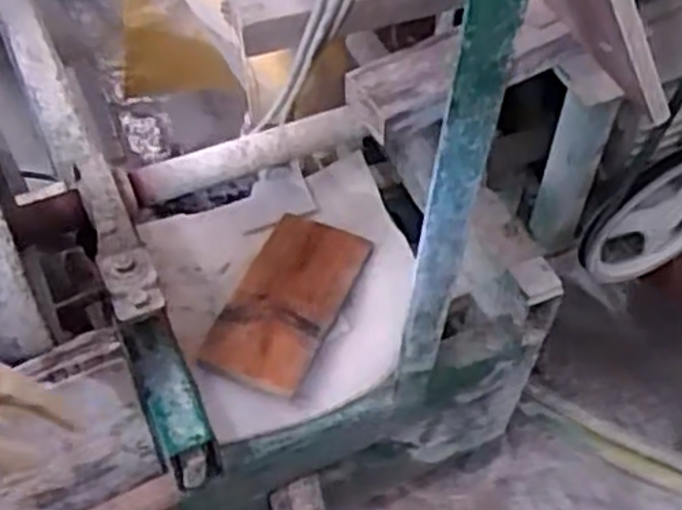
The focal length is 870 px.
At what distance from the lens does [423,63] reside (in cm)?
82.6

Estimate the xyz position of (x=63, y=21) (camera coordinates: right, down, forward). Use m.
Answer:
(-0.571, -0.481, 1.828)

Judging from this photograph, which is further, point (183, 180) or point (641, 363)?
point (641, 363)

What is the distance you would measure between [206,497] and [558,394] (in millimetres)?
731

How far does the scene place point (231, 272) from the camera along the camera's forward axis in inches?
43.48

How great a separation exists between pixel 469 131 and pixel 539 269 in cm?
36.9

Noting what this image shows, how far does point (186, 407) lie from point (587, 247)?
1.580 feet

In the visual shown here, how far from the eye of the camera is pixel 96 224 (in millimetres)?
859

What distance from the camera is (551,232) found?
3.336 feet

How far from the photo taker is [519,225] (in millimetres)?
1053

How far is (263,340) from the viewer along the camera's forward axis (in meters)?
1.02

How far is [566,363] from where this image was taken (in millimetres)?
1533

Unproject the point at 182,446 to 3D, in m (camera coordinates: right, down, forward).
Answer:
(-0.162, 0.196, 0.894)

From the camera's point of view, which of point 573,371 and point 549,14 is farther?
point 573,371

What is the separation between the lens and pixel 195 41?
138.4 centimetres

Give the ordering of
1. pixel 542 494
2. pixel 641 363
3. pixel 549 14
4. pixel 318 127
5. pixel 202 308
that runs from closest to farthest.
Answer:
pixel 549 14, pixel 318 127, pixel 202 308, pixel 542 494, pixel 641 363

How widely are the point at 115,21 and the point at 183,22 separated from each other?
643 millimetres

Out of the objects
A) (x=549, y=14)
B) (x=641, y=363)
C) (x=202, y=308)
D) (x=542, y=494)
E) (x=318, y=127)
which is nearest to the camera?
(x=549, y=14)

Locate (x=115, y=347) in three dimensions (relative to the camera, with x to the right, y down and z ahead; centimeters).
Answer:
(-21.1, 8.6, 82.3)

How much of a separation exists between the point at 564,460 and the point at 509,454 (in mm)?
92

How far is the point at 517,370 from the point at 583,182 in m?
0.32

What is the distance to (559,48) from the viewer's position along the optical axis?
87.3cm

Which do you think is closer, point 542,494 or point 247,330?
point 247,330
